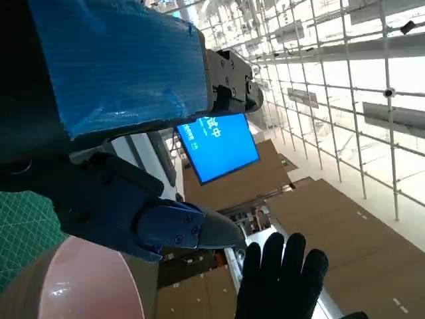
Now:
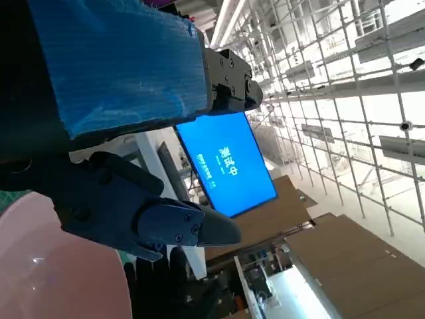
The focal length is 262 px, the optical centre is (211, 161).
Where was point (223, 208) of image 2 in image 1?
[205, 169]
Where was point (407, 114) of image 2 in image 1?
[391, 81]
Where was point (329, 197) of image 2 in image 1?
[309, 161]
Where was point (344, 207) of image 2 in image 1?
[323, 171]
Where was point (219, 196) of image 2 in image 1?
[201, 158]
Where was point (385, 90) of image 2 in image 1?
[373, 54]
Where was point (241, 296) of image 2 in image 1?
[221, 254]
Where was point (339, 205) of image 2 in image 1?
[318, 170]
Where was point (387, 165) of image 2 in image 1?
[367, 131]
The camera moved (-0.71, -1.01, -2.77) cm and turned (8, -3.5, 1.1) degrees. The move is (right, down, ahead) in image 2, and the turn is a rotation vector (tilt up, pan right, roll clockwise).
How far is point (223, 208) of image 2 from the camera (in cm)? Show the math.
Match in image 1: (205, 169)
Lens distortion: small
With the camera's turn undone = (205, 169) rotated by (-8, 3.5, -1.1) degrees = (222, 206)
Shift in y = 206 - 208 = -2 px, too small to triangulate
Depth by eye: about 132.7 cm
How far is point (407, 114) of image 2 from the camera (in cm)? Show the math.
Match in image 1: (391, 81)
Lens distortion: small
With the camera's turn undone = (391, 81) rotated by (-8, 3.5, -1.1) degrees = (408, 113)
Shift in x = 408 - 407 = 1 px, too small to triangulate
Depth by eye: about 276.4 cm
